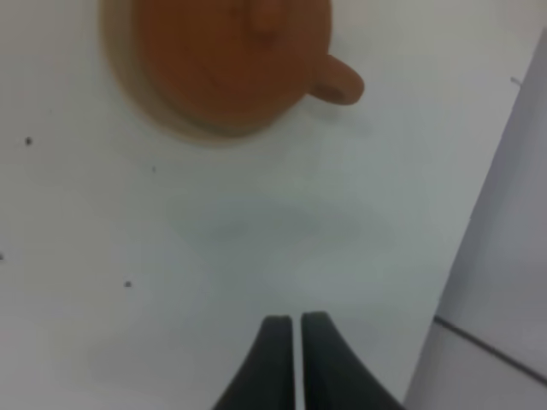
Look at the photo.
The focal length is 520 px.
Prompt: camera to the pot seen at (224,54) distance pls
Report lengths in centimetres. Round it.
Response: 21 cm

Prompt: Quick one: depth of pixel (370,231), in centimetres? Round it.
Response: 34 cm

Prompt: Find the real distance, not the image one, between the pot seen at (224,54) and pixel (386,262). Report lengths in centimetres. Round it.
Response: 20 cm

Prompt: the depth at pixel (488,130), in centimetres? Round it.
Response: 37 cm

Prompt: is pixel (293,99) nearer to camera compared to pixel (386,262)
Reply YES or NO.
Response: YES

